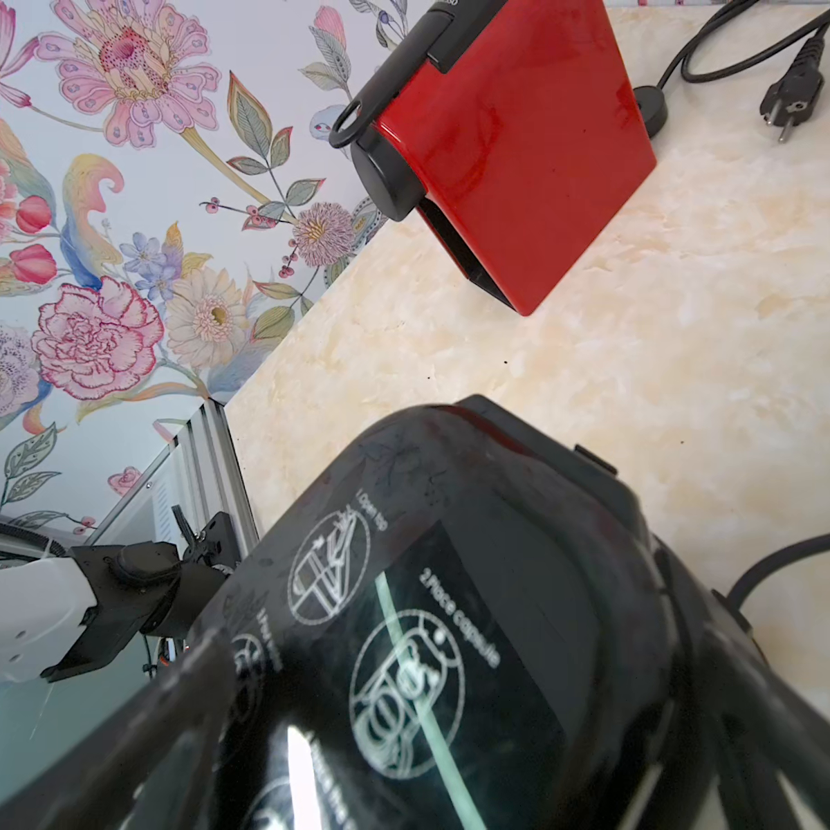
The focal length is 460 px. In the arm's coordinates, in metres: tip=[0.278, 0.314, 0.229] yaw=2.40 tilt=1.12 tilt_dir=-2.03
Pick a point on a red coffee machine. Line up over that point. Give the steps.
Red coffee machine: at (490, 131)
Spot straight below the gripper: (466, 662)
Offset right in the image ≈ -0.025 m (as if seen from straight overhead; perspective puts the point's pixel right of the landing spot)
Offset up in the image ≈ 0.325 m
Image right, in the arm's axes = (cos(yaw), sin(yaw)) = (cos(2.40), sin(2.40)) = (-0.737, 0.675)
Image up, in the arm's axes = (-sin(yaw), cos(yaw)) = (-0.675, -0.737)
Move = offset right × image right + offset up × image up = -0.025 × (-0.737, 0.675) + 0.325 × (-0.675, -0.737) = (-0.201, -0.256) m
Goal = tip + move = (0.278, 0.314) + (-0.201, -0.256) = (0.077, 0.058) m
Distance to move = √((-0.201)² + (-0.256)²) = 0.325 m
Already lined up (within 0.02 m)? 0.325 ≥ 0.02, so no
